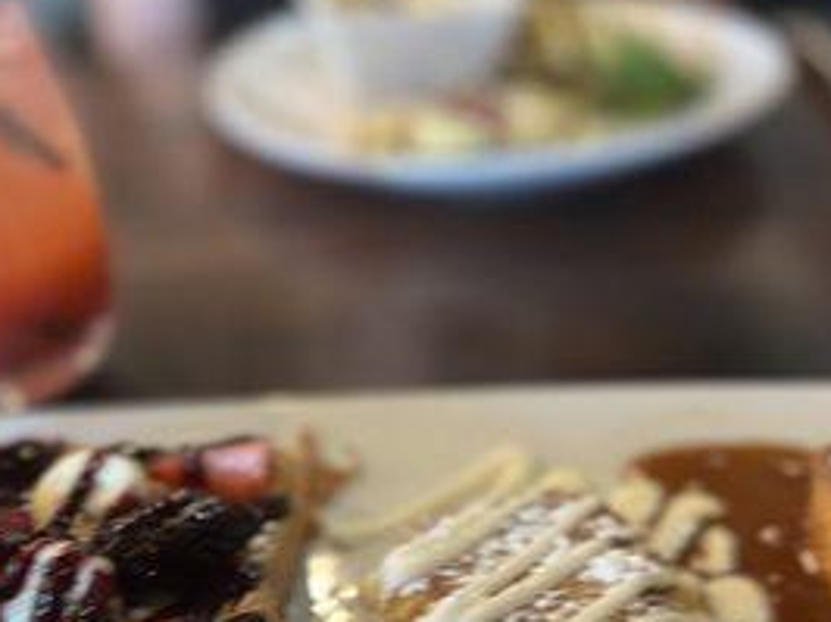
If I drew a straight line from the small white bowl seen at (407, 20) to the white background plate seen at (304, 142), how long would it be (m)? Just about 0.068 m.
